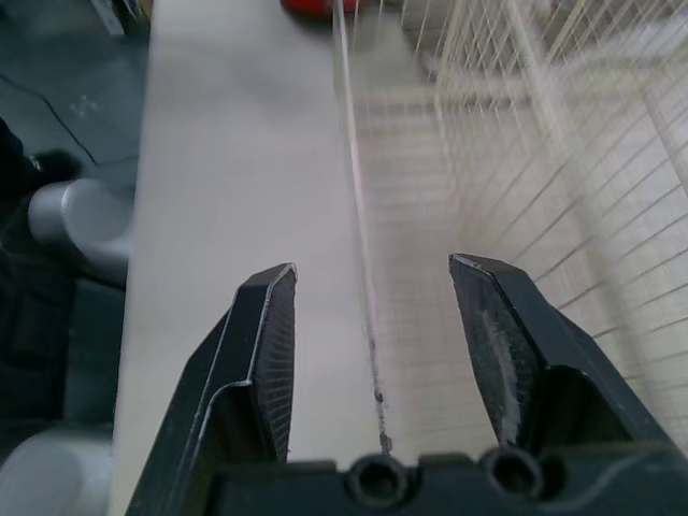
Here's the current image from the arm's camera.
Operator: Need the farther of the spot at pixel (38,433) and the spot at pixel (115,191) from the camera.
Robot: The spot at pixel (115,191) is more distant.
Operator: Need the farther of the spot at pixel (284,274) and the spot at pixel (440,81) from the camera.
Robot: The spot at pixel (440,81) is more distant.
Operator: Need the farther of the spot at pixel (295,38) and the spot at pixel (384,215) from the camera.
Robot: The spot at pixel (295,38) is more distant.
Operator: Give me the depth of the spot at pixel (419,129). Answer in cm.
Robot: 30.6 cm, roughly.
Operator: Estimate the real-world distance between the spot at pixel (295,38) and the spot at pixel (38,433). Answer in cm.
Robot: Around 39.6 cm, point to point.
